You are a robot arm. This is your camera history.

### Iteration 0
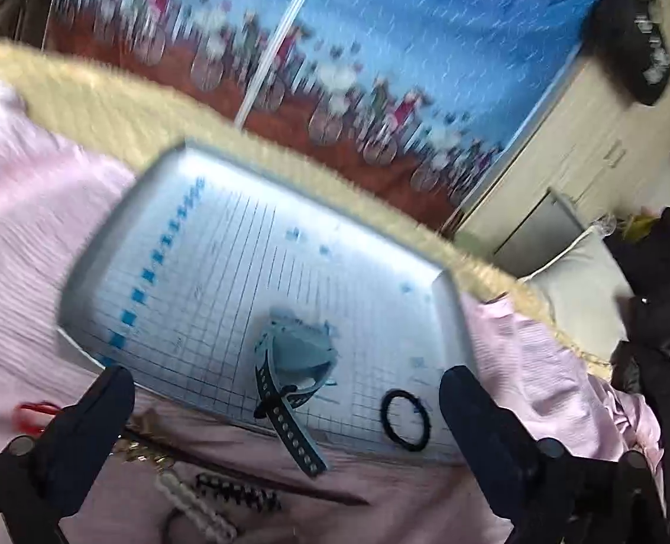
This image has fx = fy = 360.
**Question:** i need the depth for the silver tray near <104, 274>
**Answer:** 8.6 inches.

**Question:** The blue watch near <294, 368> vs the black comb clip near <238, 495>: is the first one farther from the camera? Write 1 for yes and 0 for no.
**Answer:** 1


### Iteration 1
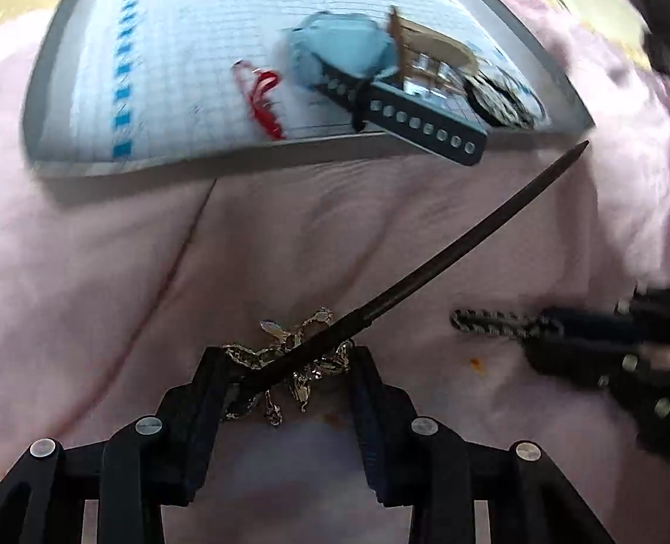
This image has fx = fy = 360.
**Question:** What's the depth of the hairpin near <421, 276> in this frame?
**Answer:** 4.9 inches.

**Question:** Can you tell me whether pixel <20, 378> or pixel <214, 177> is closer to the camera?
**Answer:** Pixel <20, 378>.

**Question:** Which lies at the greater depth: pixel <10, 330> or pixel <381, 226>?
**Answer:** Pixel <381, 226>.


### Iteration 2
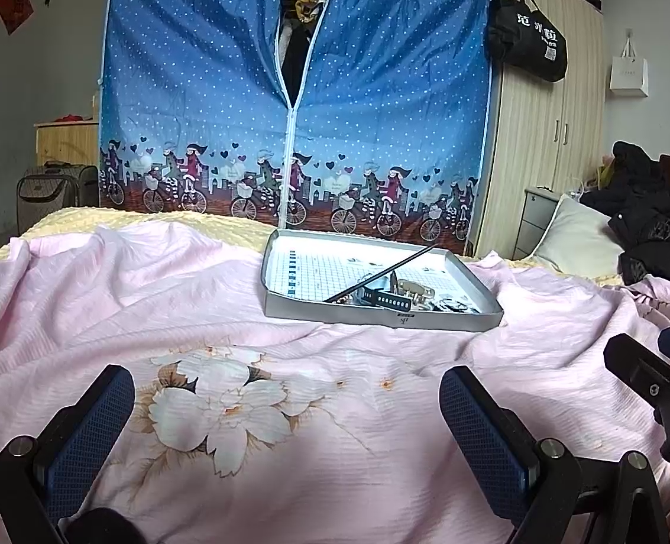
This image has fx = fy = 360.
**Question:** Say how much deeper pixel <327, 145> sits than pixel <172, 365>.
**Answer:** 38.3 inches.

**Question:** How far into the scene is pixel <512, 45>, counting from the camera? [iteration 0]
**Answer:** 30.7 inches.

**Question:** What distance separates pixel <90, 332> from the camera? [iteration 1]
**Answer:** 4.2 inches.

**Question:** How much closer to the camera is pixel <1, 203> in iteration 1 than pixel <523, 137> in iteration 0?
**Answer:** 36.6 inches.

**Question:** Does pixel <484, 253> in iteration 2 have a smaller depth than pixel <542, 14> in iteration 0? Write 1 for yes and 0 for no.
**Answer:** 0

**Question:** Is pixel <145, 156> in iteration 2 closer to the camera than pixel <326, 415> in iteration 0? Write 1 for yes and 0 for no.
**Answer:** 0

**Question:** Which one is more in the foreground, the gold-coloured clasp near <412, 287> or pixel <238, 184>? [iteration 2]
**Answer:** The gold-coloured clasp near <412, 287>.

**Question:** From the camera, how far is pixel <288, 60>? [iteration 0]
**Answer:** 32.4 inches.

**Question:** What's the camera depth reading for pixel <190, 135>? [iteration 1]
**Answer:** 6.1 inches.

